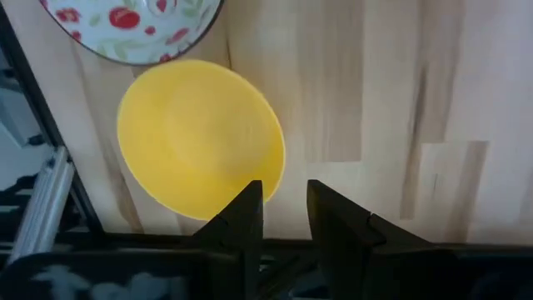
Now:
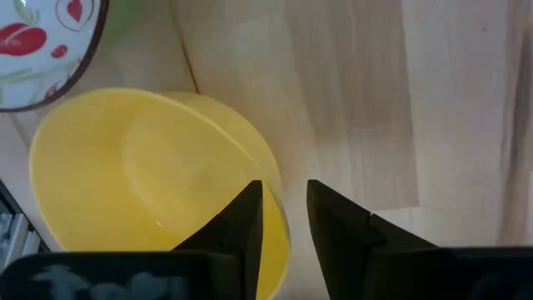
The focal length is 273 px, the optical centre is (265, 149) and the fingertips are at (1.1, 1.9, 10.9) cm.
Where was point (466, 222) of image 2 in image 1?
[385, 177]
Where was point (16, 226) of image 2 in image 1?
[58, 158]
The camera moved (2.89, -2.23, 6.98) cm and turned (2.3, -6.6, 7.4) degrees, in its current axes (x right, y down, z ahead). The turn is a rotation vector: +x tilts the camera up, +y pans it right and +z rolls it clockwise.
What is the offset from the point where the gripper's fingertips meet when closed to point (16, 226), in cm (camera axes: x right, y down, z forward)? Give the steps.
Same point in image 1: (58, 158)
Lens distortion: small
Without the rotation = (58, 158) rotated by (-2.3, 6.6, -7.4) degrees = (106, 191)
Shift in x = 106 - 16 = 90 px
Pixels from centre = 106 - 265 = -159 px
Depth = (focal length · move right - pixels from centre · move ahead) / shift = (273 · 2.89 - (-159) · 6.98) / 90 = (788.97 - (-1109.82)) / 90 = 1898.79 / 90 = 21.1 cm
Right of the camera ≈ -19.5 cm
Down from the camera ≈ 6.1 cm
Offset = (right, down, depth) - fingertips = (-19.5, 6.1, 21.1) - (1.1, 1.9, 10.9) = (-20.6, 4.2, 10.2) cm
Would closing now pinch that exact spot? no
